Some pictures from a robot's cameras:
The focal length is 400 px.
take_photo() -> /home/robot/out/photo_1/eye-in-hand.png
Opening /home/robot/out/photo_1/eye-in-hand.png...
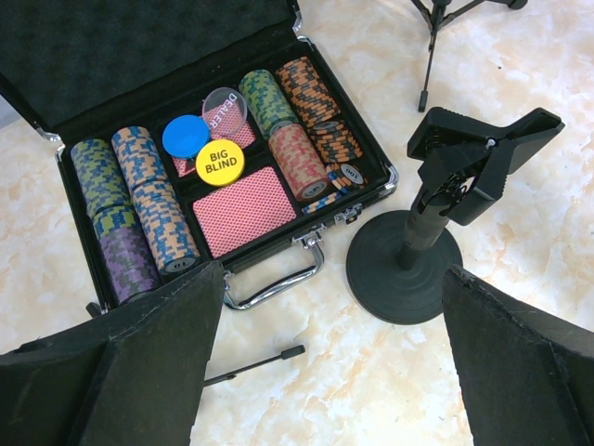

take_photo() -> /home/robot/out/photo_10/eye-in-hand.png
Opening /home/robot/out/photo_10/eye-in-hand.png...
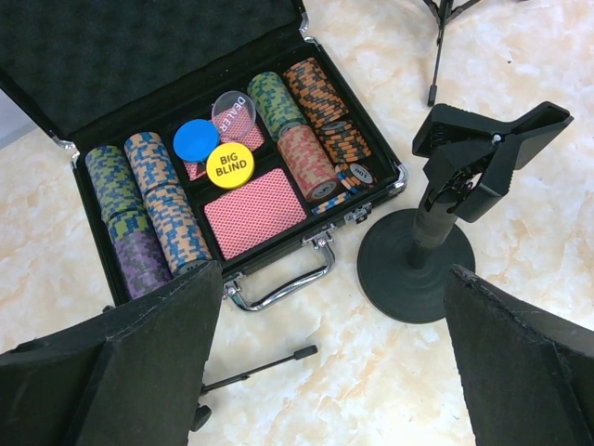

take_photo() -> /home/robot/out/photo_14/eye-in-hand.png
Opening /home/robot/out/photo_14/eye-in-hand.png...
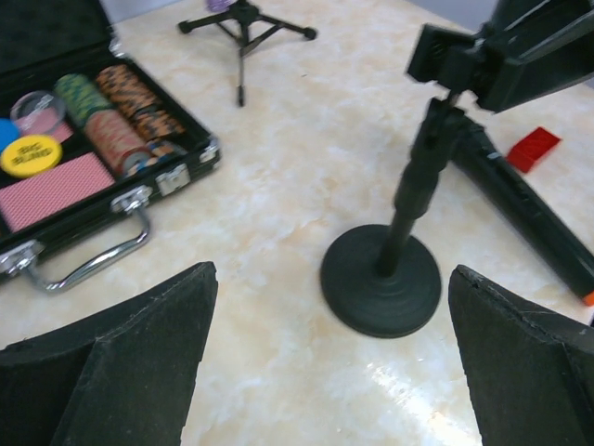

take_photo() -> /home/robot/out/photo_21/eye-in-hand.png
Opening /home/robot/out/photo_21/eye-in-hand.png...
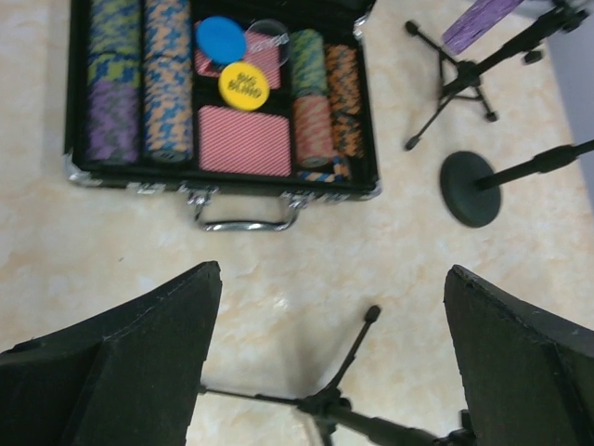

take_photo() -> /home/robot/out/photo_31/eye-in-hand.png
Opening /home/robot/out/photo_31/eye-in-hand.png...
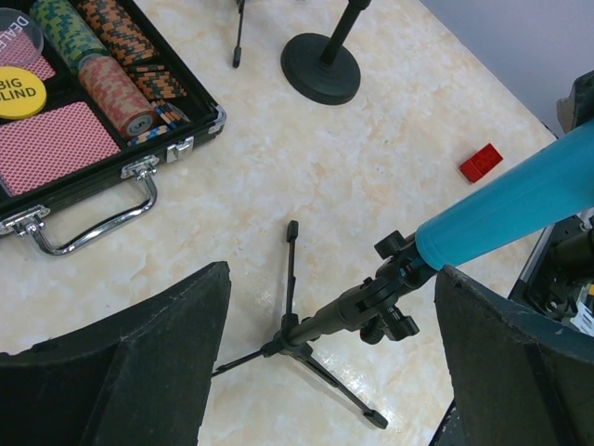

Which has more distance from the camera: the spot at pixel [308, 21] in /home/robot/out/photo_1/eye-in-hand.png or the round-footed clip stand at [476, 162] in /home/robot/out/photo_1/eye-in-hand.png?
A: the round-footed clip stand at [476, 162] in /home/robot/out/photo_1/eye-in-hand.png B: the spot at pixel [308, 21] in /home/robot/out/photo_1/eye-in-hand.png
B

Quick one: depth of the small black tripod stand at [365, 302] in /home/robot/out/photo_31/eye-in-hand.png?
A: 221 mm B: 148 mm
A

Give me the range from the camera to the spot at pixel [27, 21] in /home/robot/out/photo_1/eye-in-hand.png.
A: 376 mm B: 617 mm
A

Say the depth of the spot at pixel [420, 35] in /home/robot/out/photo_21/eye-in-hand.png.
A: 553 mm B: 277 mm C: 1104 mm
A

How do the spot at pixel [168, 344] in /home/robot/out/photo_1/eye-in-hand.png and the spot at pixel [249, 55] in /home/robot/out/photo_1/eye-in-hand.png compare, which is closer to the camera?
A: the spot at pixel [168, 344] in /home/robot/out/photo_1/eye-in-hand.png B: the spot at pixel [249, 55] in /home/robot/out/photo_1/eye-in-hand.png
A

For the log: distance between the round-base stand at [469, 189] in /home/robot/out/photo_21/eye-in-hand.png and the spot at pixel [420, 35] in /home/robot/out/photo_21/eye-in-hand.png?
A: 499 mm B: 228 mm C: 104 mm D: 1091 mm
B

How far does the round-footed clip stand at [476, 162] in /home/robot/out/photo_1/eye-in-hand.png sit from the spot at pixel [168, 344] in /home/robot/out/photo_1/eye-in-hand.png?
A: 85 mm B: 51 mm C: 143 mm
C

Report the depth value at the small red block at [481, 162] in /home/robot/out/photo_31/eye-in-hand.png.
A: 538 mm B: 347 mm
A

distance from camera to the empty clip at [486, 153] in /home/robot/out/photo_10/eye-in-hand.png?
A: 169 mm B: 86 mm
A

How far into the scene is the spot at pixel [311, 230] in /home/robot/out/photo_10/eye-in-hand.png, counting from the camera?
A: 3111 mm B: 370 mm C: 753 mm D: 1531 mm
B

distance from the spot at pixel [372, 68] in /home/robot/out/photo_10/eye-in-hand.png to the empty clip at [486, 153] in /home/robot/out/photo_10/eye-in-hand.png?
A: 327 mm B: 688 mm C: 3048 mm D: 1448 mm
A

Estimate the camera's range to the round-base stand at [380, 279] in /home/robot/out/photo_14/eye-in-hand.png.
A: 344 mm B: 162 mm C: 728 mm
A

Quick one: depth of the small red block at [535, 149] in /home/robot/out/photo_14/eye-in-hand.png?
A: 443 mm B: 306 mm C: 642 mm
A

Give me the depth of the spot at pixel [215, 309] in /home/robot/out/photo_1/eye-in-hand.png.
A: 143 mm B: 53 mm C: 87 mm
A

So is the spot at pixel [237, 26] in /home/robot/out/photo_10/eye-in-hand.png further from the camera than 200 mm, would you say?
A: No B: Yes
B

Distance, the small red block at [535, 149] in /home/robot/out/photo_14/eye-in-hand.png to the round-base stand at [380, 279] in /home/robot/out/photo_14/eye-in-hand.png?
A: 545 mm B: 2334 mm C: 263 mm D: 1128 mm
C

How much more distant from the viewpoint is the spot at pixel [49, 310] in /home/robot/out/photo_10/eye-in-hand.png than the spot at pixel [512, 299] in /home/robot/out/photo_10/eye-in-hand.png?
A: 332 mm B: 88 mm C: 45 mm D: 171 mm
A

